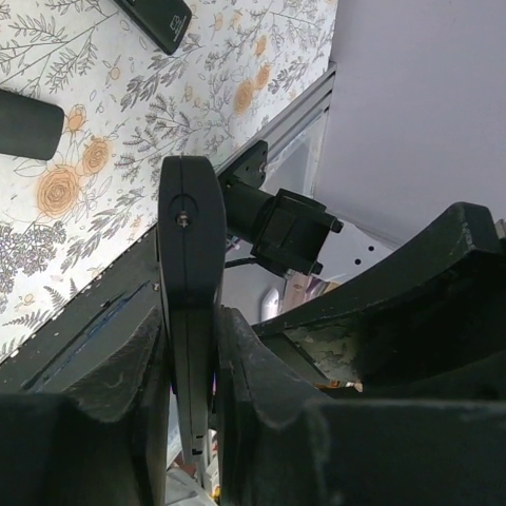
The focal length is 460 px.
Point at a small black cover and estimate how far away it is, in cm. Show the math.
Pixel: (21, 121)
Edges: (11, 154), (27, 99)
Size in the image = sqrt((27 - 11)^2 + (154 - 99)^2) = 57 px
Actual size: about 3.6 cm
Depth = focal length * actual size / size in the image = 460 * 3.6 / 57 = 29.1 cm
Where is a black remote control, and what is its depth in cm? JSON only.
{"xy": [161, 23], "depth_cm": 33.7}
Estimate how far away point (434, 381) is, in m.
0.126
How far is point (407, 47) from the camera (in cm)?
61.8
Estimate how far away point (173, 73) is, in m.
0.394
